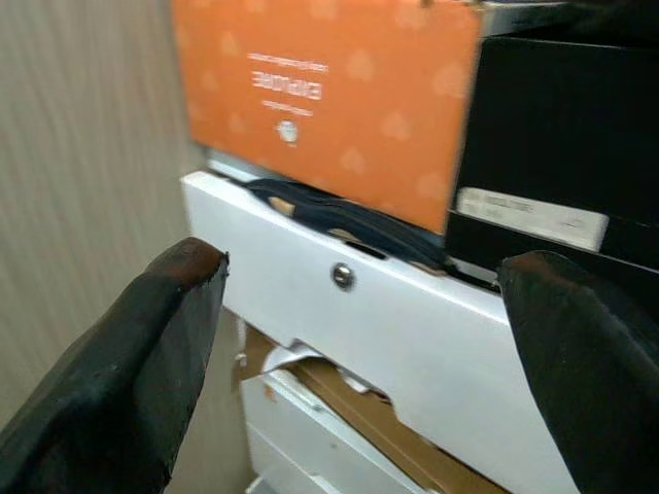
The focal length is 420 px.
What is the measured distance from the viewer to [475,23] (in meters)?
0.188

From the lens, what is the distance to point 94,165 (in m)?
0.331

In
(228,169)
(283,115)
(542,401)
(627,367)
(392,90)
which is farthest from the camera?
(228,169)

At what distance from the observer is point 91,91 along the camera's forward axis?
12.18 inches

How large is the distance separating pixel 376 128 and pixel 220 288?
0.592 ft

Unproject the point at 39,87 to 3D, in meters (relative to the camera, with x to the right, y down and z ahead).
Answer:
(-0.198, -0.109, 0.285)

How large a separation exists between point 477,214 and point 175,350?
0.611 ft

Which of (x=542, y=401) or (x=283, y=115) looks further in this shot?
(x=283, y=115)

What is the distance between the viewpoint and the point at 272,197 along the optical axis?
340 mm

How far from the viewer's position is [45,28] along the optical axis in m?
0.276

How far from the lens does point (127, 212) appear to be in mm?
367

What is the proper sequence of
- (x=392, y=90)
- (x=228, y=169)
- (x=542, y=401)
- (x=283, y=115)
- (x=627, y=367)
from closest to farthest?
(x=627, y=367), (x=542, y=401), (x=392, y=90), (x=283, y=115), (x=228, y=169)

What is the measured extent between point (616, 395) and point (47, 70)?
354mm

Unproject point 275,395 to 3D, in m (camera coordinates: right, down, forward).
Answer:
(-0.064, 0.181, 0.506)

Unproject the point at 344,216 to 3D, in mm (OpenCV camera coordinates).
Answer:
(11, -21, 295)

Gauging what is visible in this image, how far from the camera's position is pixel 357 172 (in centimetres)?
27.0

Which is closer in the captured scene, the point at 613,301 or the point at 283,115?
the point at 613,301

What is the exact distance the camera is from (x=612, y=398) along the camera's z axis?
2.49 inches

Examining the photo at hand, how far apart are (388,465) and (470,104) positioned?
0.347 metres

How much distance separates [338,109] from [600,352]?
8.74 inches

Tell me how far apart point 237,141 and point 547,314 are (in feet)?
0.975

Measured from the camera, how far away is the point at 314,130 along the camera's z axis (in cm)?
28.0
